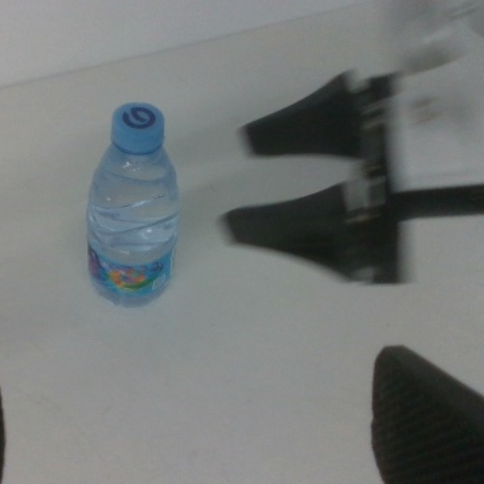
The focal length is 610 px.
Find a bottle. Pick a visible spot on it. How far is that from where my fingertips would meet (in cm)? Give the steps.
Where the fingertips would meet: pixel (192, 400), depth ~ 11.9 cm
Bottle: pixel (133, 203), depth ~ 37.5 cm
Forward = object depth - fingertip depth = 37.5 - 11.9 = 25.6 cm
Right of the fingertips ~ -2.8 cm
Down from the fingertips ~ -5.5 cm
Total distance = sqrt(forward**2 + right**2 + down**2) = sqrt(25.6**2 + (-2.8)**2 + (-5.5)**2) = 26.3 cm
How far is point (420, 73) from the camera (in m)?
0.25
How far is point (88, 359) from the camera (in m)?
0.44
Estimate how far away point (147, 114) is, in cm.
35.6
